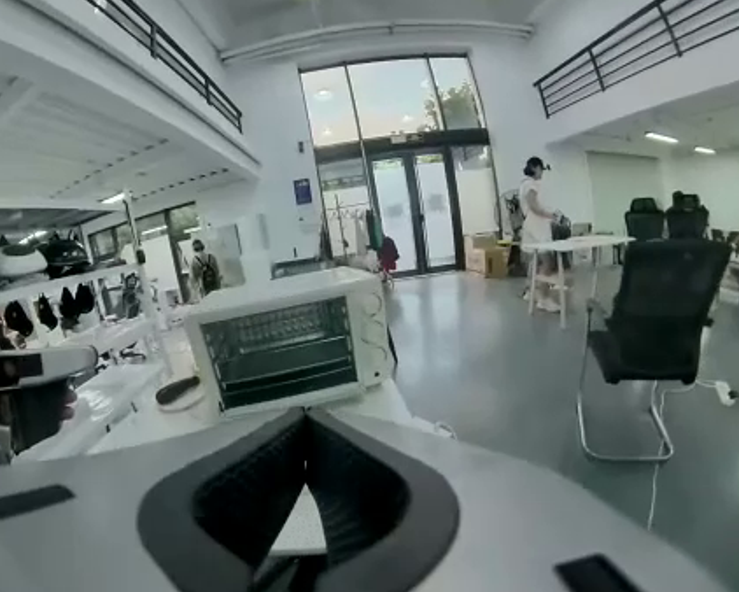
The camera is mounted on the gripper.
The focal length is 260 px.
in the picture how much farther away the spot at (x=100, y=132) is than the spot at (x=72, y=337)
Report lengths in meters.

0.4 metres

Could you check if the toaster oven located at (x=282, y=338) is closer to the camera than 1 metre? Return a boolean.

True

What's the range from the camera to the spot at (x=284, y=142)? Report lengths in meters.

4.1 metres

Find the depth of the spot at (x=300, y=119). Report lengths in meters.

4.0 metres

